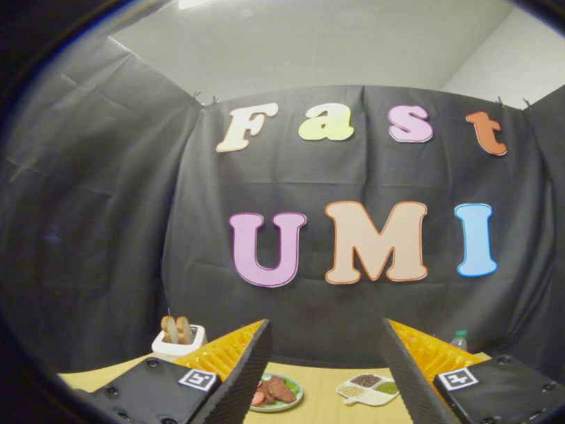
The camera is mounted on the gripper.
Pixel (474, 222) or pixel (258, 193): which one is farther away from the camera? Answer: pixel (258, 193)
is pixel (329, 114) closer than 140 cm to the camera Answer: yep
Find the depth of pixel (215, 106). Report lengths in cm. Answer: 125.8 cm
